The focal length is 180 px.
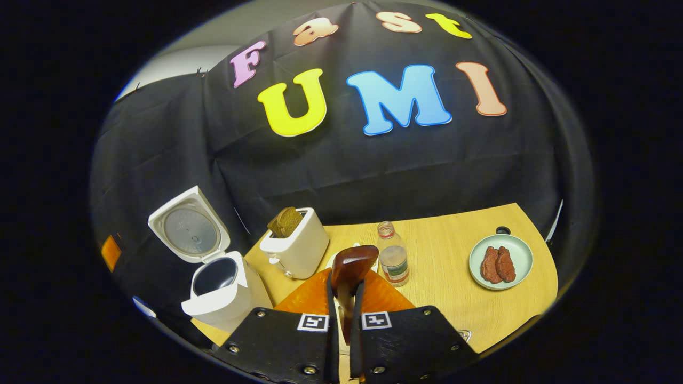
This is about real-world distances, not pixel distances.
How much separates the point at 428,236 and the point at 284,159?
0.68 meters

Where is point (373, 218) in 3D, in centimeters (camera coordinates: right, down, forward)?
(13.9, 11.7, 75.9)

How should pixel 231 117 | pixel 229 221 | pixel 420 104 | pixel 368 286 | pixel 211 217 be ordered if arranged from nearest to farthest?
pixel 368 286 → pixel 211 217 → pixel 420 104 → pixel 231 117 → pixel 229 221

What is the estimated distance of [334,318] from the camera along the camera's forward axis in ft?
0.23

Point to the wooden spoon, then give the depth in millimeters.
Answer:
[349,269], 95 millimeters

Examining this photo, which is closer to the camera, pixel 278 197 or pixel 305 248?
pixel 305 248

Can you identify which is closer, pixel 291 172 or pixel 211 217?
pixel 211 217

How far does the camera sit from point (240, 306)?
0.23 m

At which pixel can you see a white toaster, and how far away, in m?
[296, 249], 0.444 m

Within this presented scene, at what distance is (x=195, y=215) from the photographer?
36.0 centimetres

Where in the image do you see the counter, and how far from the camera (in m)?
[453, 298], 0.257 m

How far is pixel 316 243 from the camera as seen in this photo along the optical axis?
0.54 metres

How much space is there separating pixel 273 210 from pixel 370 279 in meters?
0.85

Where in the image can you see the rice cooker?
[221,293]

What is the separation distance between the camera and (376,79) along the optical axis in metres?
0.51

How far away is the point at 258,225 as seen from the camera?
934 mm

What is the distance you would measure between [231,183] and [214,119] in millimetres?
445

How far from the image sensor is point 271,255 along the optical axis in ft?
1.41

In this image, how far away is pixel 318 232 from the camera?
570 millimetres

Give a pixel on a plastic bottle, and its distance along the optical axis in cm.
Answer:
[394,257], 30.8 cm

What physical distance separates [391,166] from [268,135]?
566 mm

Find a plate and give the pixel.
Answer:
[522, 261]

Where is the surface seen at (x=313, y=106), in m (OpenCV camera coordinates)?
(-0.118, -0.415, 0.618)
